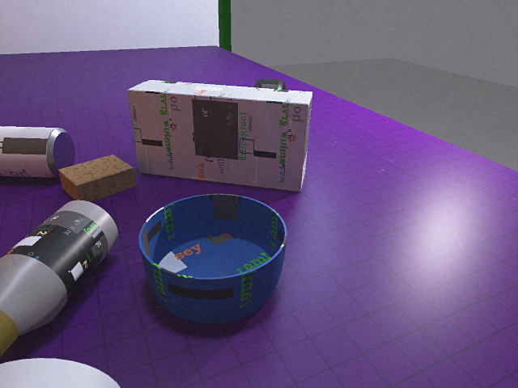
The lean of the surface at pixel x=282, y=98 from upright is 89 deg.
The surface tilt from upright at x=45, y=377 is 73 deg.
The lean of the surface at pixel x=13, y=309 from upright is 31 deg.
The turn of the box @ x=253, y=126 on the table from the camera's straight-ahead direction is 79 deg.
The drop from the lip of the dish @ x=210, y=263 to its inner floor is 38 millimetres.
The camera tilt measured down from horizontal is 29 deg.
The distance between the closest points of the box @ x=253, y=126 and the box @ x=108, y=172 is 18 millimetres.
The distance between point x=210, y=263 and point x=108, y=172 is 160 millimetres.
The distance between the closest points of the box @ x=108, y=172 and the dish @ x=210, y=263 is 114 millimetres.
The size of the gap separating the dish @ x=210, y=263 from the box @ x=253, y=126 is 92 millimetres.
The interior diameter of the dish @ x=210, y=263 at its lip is 97 millimetres.
